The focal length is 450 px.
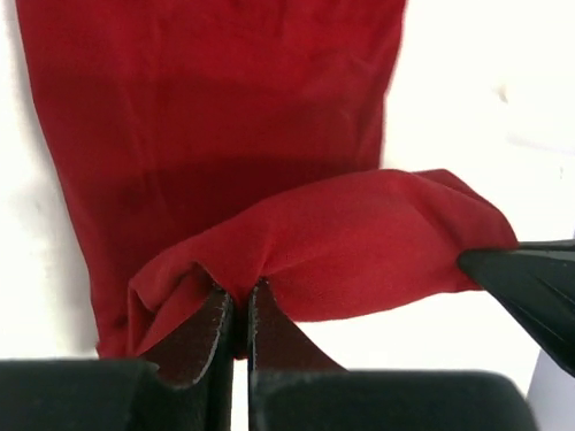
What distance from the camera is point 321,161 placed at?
31.2 centimetres

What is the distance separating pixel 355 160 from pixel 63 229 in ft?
0.665

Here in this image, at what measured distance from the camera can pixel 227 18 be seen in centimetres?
24.7

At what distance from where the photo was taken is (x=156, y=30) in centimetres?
22.4

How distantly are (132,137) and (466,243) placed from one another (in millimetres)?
188

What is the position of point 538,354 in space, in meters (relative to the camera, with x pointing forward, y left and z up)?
(0.742, -0.411, -0.228)

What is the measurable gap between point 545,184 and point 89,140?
54.9 centimetres

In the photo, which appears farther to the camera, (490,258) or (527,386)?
(527,386)

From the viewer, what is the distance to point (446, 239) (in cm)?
24.4

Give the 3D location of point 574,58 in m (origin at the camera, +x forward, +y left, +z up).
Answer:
(0.531, -0.329, 0.181)

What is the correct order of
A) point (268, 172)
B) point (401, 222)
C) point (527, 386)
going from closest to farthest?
1. point (401, 222)
2. point (268, 172)
3. point (527, 386)

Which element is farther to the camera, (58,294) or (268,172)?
(268,172)

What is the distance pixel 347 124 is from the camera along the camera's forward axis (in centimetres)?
32.1

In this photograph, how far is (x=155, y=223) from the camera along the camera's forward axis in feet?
0.792

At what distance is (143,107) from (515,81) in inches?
15.47

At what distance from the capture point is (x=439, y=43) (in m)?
0.377

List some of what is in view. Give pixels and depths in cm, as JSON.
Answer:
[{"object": "cloth", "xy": [236, 154], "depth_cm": 27.1}]

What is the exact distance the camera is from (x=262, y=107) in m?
0.276
